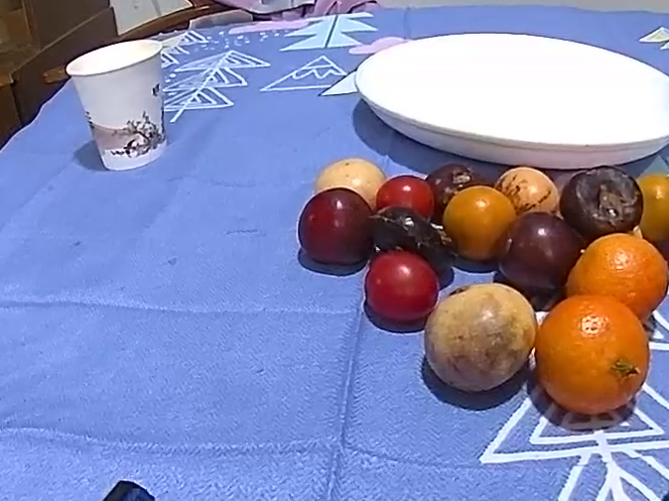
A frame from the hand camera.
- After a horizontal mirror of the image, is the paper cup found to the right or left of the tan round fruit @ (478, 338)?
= right
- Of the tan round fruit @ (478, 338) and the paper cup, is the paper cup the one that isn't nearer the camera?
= yes
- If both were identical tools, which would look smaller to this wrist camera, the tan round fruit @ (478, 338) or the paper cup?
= the paper cup
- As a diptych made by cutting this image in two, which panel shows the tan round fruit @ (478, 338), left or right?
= right
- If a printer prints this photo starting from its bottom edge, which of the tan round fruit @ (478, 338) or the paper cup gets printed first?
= the tan round fruit
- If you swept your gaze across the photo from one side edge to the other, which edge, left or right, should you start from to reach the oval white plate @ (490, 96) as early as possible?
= right
